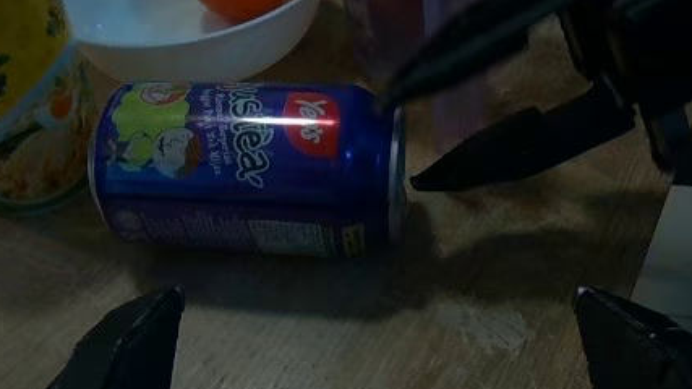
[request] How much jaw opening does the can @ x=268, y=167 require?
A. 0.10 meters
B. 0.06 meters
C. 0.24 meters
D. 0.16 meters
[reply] B.
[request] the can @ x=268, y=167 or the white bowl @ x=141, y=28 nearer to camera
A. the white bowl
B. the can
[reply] B.
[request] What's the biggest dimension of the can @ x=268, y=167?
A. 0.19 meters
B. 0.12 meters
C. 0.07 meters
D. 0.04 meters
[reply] B.
